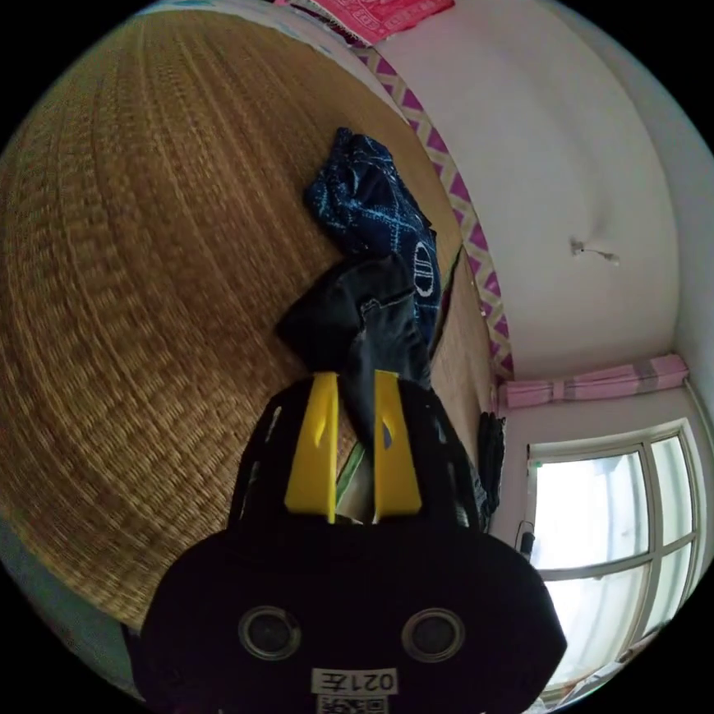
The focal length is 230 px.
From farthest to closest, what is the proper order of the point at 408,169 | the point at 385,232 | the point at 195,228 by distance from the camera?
the point at 408,169 → the point at 385,232 → the point at 195,228

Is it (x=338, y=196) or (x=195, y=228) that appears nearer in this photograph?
(x=195, y=228)

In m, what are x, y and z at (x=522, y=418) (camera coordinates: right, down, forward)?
(1.561, 0.563, 1.801)

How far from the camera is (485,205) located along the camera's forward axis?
1.441m

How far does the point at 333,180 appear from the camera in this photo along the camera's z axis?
195mm

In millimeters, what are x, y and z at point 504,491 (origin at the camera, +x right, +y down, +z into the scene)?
(1155, 1042, 1409)

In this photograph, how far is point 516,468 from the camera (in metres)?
1.499

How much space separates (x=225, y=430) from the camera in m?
0.119

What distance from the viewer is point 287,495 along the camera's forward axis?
61 mm

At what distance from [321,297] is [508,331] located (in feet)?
7.625

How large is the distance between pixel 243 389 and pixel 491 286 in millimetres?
2179

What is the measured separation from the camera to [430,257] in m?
0.363

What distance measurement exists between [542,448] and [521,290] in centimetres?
138.8

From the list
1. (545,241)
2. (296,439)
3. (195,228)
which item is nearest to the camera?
(296,439)

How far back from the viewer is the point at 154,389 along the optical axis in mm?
91

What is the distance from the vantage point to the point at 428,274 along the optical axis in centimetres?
35.2

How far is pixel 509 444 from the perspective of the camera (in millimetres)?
1690

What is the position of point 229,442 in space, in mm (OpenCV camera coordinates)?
(-75, 50, 119)

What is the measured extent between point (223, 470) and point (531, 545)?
77.31 inches

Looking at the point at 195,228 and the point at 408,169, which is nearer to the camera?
the point at 195,228

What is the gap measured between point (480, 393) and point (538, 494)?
1280 mm

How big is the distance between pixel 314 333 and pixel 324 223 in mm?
135

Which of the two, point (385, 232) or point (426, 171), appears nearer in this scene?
point (385, 232)
